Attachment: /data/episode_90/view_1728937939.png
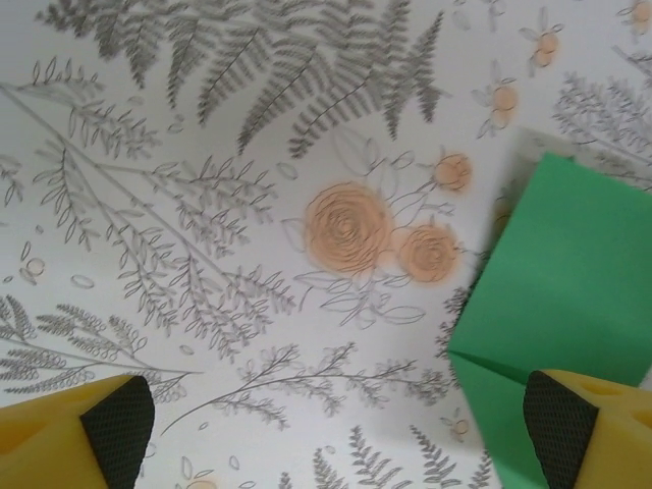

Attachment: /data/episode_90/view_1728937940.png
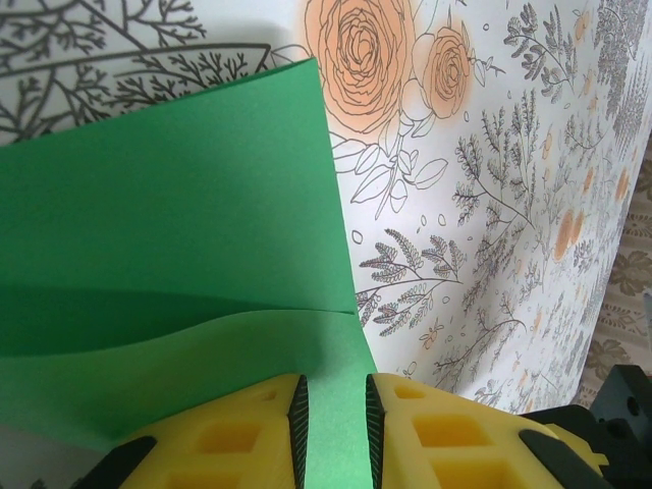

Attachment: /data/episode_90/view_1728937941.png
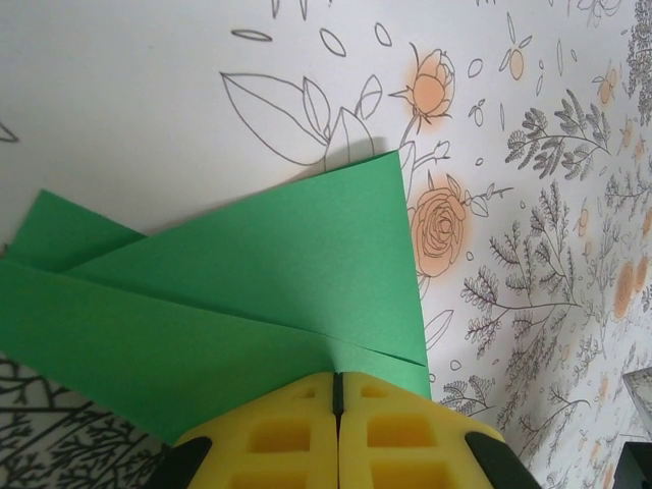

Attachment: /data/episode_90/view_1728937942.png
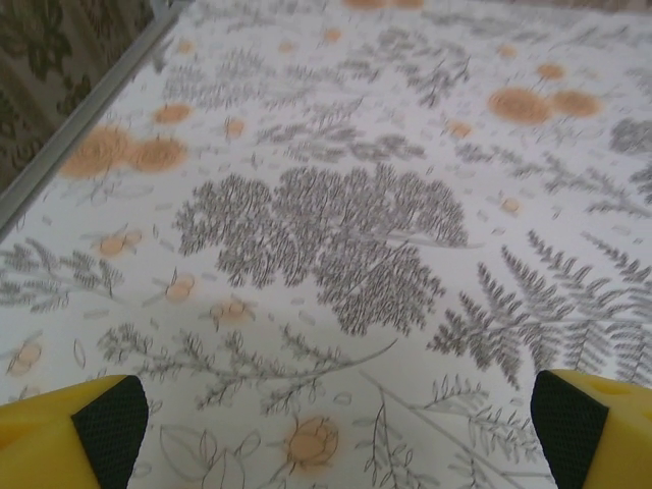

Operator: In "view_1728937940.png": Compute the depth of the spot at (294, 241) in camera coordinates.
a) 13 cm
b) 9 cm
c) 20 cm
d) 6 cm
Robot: b) 9 cm
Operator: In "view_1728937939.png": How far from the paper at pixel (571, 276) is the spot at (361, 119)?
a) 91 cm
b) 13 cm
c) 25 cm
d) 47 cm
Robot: b) 13 cm
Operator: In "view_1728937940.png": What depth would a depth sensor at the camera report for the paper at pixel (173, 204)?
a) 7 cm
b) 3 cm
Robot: a) 7 cm
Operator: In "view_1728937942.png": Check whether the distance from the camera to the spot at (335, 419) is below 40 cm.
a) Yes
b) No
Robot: a) Yes
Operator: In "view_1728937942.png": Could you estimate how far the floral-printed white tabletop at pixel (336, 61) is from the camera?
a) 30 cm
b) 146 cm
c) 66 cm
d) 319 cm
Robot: a) 30 cm
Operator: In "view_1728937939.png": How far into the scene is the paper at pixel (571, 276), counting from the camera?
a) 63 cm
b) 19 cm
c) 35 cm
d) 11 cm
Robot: b) 19 cm
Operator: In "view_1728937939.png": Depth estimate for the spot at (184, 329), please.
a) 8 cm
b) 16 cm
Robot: b) 16 cm
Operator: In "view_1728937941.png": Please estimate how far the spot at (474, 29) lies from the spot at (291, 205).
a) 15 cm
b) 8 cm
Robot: b) 8 cm
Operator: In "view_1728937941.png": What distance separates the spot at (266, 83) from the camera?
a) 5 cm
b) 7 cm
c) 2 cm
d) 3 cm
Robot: b) 7 cm
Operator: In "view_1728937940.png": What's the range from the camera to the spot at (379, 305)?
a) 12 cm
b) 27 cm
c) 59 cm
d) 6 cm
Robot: a) 12 cm
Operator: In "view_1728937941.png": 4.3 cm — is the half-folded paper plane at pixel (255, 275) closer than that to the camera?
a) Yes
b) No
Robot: b) No
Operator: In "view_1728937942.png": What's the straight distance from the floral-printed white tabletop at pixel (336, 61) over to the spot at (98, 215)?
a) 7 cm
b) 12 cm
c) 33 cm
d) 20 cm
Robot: d) 20 cm
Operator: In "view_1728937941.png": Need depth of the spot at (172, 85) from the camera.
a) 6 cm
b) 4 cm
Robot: a) 6 cm
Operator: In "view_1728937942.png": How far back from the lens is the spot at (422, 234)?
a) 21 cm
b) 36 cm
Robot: a) 21 cm
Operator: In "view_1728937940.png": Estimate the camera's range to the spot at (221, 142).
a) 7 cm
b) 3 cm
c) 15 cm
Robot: a) 7 cm
